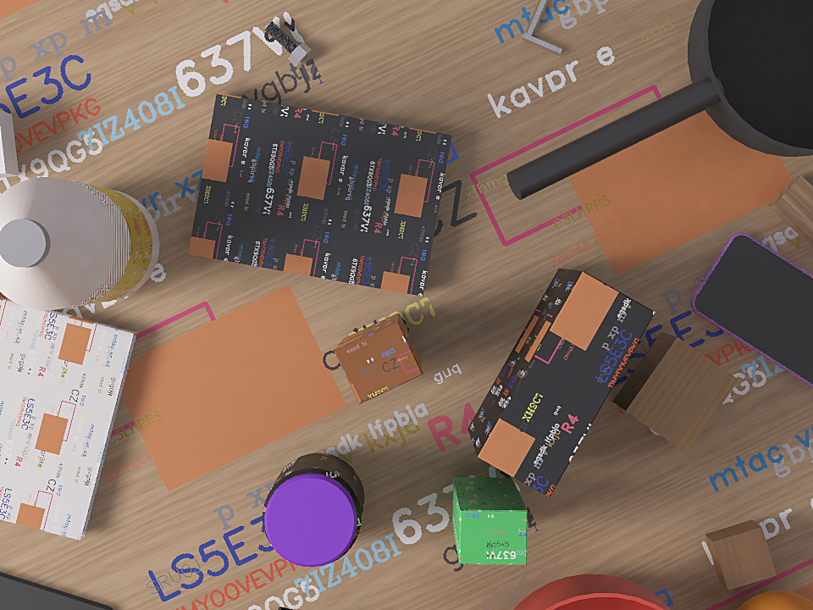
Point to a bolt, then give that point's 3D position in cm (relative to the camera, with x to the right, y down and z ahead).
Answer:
(289,44), at (-9.1, -20.2, 143.5)

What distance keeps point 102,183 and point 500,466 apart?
16.30 inches

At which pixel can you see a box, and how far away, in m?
(557, 379), 1.252 m

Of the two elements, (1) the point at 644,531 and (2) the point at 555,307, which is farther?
(1) the point at 644,531

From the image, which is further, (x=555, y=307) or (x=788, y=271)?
(x=788, y=271)

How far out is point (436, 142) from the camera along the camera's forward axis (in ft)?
4.680

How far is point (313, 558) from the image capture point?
1.329 meters

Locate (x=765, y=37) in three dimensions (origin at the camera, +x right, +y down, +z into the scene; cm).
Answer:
(28.0, -20.9, 144.3)

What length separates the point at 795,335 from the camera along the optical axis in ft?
4.743

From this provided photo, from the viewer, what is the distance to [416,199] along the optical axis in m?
1.428

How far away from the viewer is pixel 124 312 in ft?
4.767

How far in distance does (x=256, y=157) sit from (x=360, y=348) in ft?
0.751

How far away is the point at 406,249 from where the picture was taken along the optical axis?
1.429m

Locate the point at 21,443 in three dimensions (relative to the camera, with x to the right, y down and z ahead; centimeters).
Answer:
(-29.9, 10.8, 143.6)

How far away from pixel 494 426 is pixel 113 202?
12.19 inches

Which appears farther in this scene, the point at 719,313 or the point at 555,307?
the point at 719,313

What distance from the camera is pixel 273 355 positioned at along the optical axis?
1.454 m

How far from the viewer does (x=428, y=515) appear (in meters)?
1.458

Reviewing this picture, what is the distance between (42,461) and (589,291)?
0.466m
